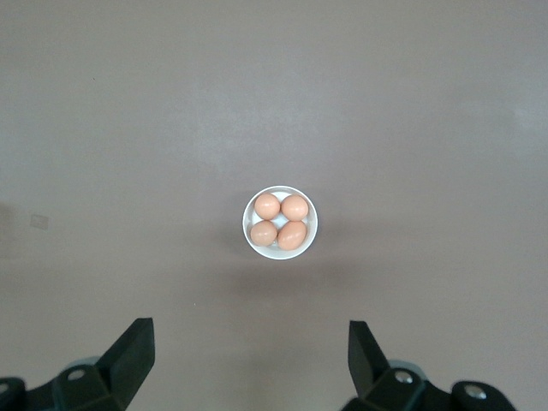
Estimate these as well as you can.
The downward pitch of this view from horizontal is 83°.
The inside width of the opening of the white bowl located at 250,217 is 11.1 centimetres.
